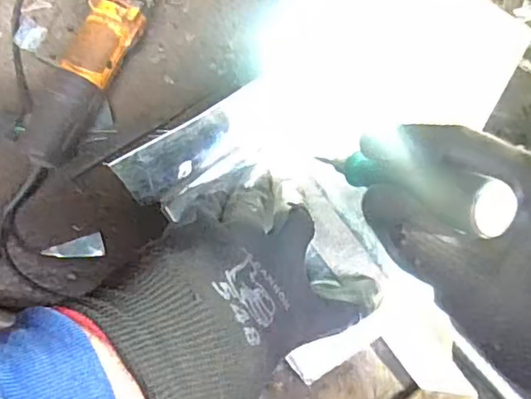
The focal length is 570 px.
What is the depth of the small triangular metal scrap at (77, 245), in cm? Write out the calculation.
Endpoints: (41, 255), (102, 236)
Physical size ≈ 7.3 cm
Size in the image = √((102 − 41)² + (255 − 236)²) = 64 px
Depth = focal length × physical size / size in the image = 570 × 7.3 / 64 = 65.0 cm
